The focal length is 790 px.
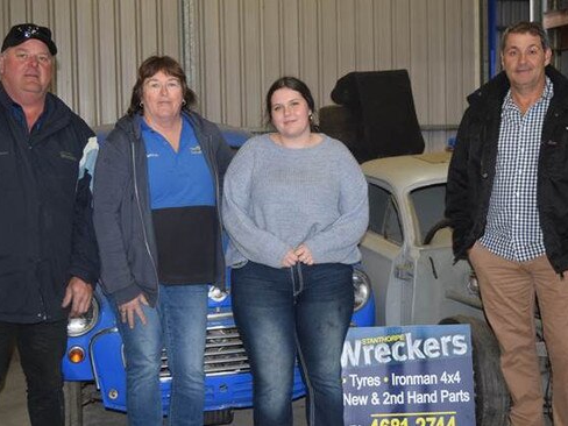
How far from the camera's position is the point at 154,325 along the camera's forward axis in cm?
336

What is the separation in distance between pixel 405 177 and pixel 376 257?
554 mm

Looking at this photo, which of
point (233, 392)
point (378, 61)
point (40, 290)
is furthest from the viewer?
point (378, 61)

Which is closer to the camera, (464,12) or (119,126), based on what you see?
(119,126)

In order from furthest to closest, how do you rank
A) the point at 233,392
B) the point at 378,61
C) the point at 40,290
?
the point at 378,61 → the point at 233,392 → the point at 40,290

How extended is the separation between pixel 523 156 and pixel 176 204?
5.43 feet

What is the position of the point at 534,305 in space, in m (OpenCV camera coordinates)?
(1.29, 0.48, 4.11)

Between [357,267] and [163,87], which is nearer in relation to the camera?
[163,87]

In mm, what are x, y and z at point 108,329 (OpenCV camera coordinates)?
(-875, 584, 3914)

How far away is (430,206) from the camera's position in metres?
5.27

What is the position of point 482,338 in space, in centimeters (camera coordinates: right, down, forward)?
(106, 67, 425)

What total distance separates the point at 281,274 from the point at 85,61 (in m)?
6.59

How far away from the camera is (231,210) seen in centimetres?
338

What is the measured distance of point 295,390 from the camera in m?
4.16

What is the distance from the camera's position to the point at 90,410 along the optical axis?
209 inches

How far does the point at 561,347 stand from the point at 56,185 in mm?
2447

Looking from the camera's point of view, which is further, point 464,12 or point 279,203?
point 464,12

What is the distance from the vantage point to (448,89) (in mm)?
10558

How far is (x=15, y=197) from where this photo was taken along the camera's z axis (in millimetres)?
3170

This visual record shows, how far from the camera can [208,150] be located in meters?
3.51

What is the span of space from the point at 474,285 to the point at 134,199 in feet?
7.60

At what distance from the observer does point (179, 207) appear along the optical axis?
337cm

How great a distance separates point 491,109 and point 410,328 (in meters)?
1.16
